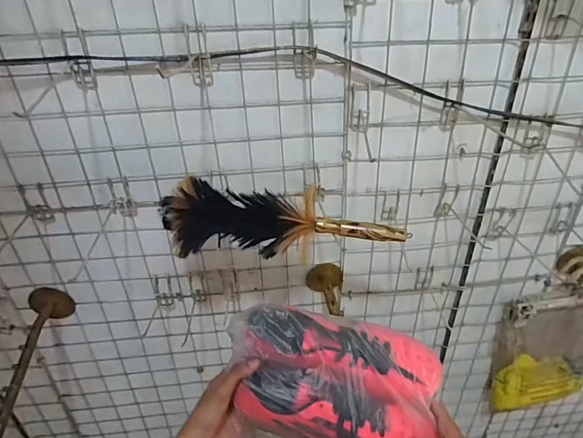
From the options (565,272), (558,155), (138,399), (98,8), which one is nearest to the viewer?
(98,8)

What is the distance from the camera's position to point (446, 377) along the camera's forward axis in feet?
3.354

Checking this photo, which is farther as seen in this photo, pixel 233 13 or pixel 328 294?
pixel 328 294

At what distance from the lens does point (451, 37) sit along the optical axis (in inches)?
23.02

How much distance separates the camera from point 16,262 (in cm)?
74.2

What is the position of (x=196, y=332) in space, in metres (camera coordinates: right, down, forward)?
(-0.193, 0.230, 0.875)

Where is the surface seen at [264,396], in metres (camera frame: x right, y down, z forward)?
(-0.030, 0.199, 0.480)

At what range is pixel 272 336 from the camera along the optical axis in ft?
1.648

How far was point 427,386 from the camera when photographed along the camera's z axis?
20.39 inches

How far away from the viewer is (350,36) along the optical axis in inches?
22.63

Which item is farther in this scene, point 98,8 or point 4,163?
point 4,163

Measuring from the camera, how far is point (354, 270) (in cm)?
81.3

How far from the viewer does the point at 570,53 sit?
0.607 metres

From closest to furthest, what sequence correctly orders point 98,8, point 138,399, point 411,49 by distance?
point 98,8
point 411,49
point 138,399

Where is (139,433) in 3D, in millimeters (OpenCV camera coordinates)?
(-367, 517, 1047)

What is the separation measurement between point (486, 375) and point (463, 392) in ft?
0.243

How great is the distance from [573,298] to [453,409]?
1.441 ft

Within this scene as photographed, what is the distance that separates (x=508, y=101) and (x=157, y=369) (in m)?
0.849

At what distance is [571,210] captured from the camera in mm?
774

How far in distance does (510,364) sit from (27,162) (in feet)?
3.429

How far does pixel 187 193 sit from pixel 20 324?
0.518m

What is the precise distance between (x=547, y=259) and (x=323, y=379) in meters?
0.620

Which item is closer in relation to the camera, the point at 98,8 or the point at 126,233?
the point at 98,8
